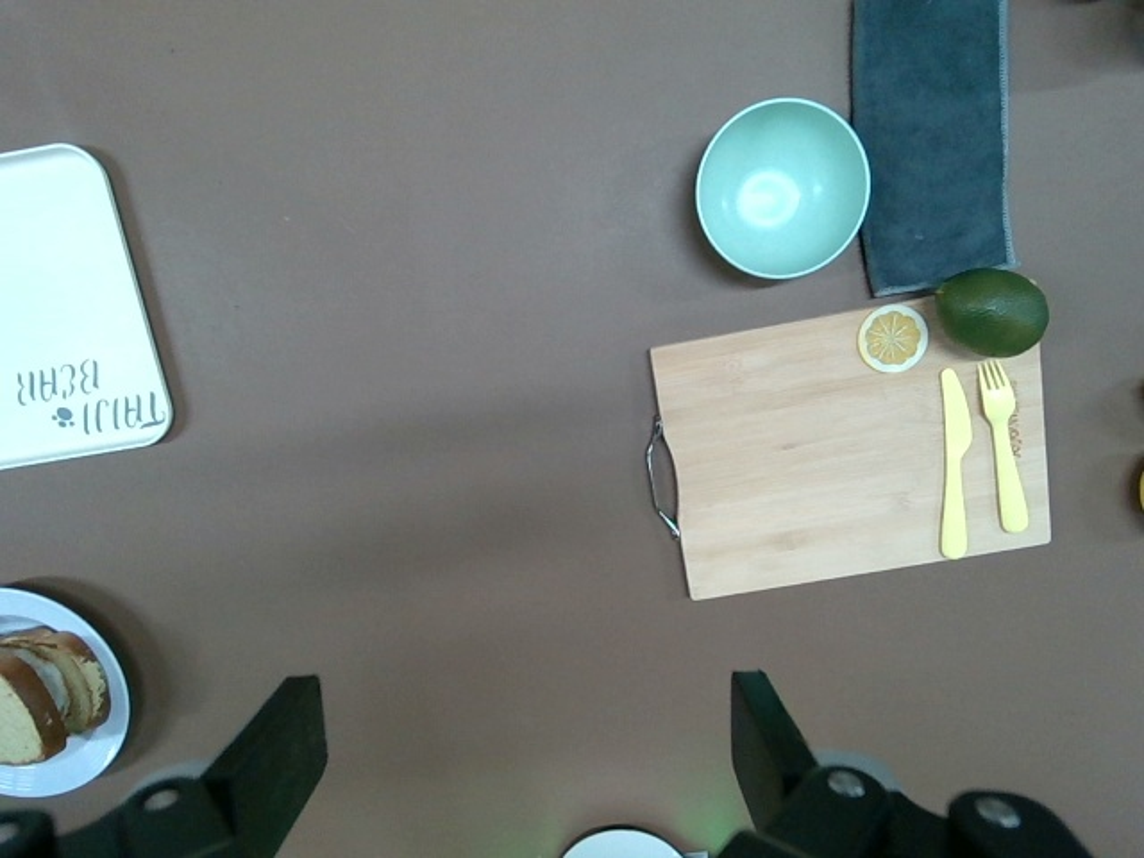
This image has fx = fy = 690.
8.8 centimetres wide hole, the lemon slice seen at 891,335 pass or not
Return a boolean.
true
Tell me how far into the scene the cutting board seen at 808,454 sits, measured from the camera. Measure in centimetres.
61.0 centimetres
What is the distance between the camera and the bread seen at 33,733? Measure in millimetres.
592 millimetres
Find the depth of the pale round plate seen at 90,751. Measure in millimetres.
669 millimetres
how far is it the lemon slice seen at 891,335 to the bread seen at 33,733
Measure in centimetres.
81.2 centimetres
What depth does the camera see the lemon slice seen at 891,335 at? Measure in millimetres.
586 millimetres
